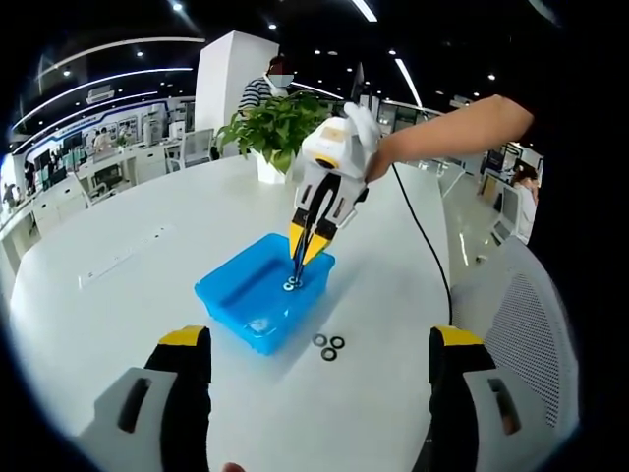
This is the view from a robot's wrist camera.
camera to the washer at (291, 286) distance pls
30.9cm.
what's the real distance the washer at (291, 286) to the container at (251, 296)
6.3cm.
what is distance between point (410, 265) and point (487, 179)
528.5cm.
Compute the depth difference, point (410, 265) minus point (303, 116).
-18.2cm.
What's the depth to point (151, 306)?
22.8cm.
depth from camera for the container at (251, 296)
28.4cm.
